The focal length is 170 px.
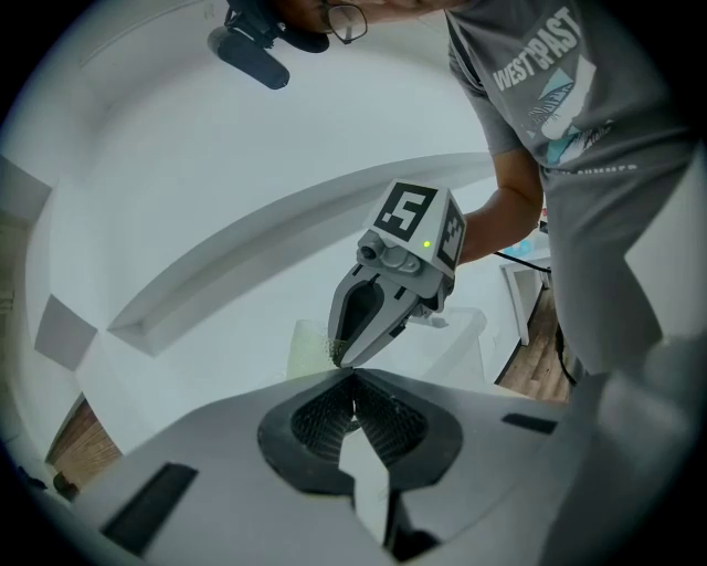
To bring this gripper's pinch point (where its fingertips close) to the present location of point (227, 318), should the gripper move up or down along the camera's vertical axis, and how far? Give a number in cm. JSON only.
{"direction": "down", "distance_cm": 6.2}

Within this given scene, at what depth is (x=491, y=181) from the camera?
3.270 ft

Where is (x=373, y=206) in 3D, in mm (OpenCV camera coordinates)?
(82, -321, 647)

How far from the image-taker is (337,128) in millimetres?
443

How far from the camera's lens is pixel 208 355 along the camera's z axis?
433 millimetres

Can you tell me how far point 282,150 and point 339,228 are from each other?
319mm

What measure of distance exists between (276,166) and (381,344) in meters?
0.508

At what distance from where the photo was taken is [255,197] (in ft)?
1.208

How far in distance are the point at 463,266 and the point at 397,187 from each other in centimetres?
79.7

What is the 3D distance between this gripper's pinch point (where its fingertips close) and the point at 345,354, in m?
0.059

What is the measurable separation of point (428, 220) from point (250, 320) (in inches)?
22.31

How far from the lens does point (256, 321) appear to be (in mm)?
495

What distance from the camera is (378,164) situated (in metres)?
0.484

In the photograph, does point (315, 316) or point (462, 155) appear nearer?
point (315, 316)

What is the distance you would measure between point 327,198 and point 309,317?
0.425m

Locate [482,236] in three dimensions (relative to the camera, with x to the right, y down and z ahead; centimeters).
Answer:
(17.0, -6.4, 18.5)

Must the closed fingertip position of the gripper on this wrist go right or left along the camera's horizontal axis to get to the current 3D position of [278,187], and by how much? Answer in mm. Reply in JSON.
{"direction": "left", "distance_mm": 208}

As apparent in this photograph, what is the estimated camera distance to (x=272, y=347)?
502 mm

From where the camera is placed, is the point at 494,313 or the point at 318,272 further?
the point at 494,313

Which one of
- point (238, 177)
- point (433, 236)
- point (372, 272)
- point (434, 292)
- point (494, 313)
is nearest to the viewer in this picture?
point (433, 236)

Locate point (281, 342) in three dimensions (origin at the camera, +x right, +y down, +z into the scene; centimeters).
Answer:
(-24.2, 19.4, 51.2)

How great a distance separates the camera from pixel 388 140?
503mm

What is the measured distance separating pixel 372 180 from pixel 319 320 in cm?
56.5

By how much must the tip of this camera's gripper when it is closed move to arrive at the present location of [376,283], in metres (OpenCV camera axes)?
(0.016, -0.054, 0.066)

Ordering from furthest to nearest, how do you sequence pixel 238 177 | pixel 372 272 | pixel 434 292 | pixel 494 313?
pixel 494 313
pixel 238 177
pixel 372 272
pixel 434 292

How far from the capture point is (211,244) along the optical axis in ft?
1.205

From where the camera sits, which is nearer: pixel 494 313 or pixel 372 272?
pixel 372 272
